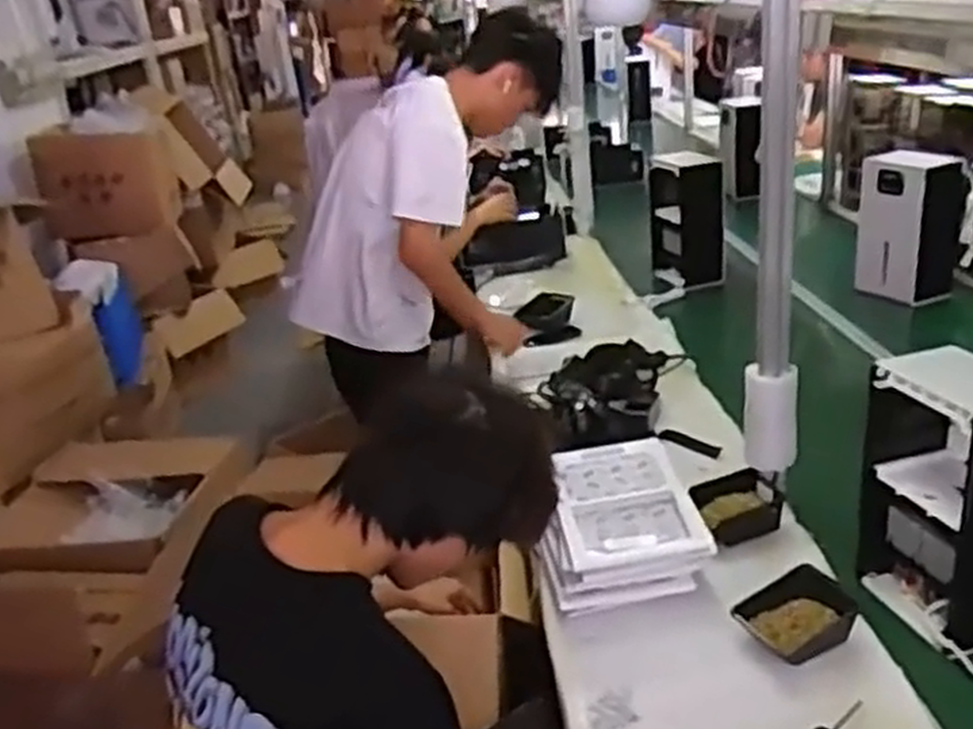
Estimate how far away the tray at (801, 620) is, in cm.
132.0
